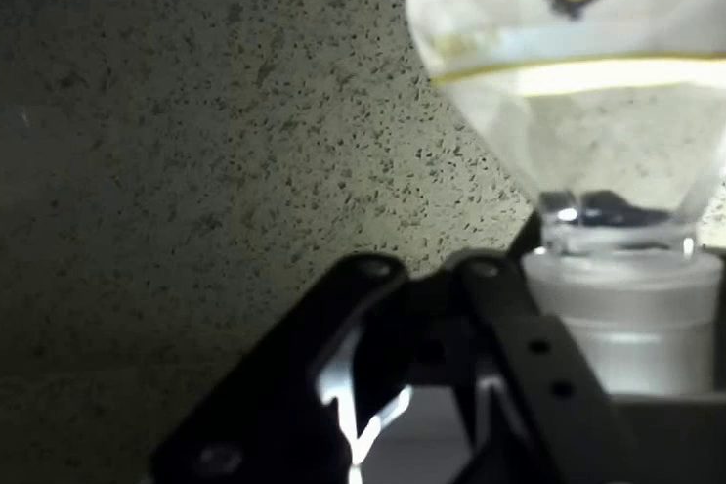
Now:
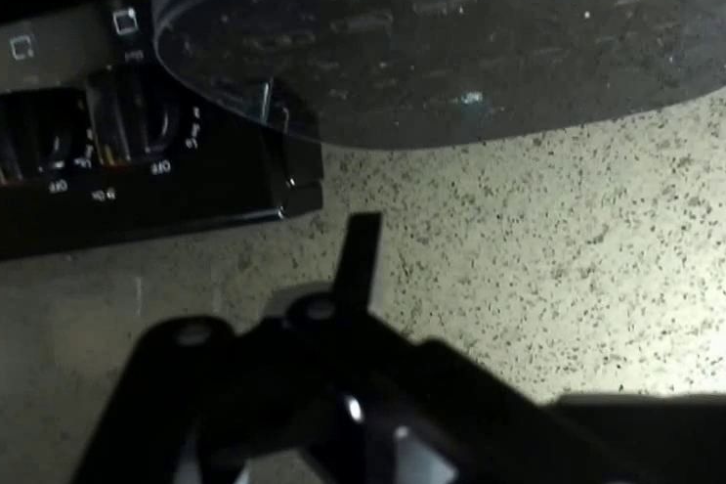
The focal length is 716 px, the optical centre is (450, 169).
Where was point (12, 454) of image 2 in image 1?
out of view
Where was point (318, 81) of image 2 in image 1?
out of view
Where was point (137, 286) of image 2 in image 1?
out of view
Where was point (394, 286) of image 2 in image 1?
[249, 14]
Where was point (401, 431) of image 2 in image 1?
on the gripper
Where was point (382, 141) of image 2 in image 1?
out of view
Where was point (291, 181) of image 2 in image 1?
out of view
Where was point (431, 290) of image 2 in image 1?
[295, 18]
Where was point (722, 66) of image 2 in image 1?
out of view
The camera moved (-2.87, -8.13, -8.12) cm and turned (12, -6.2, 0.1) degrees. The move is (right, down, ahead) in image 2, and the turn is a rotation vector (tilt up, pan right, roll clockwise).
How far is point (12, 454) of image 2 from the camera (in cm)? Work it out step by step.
Match in image 1: out of view, so can't triangulate
Estimated depth ≈ 56.5 cm
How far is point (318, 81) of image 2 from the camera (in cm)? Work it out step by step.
Match in image 1: out of view, so can't triangulate
Estimated depth ≈ 31.7 cm
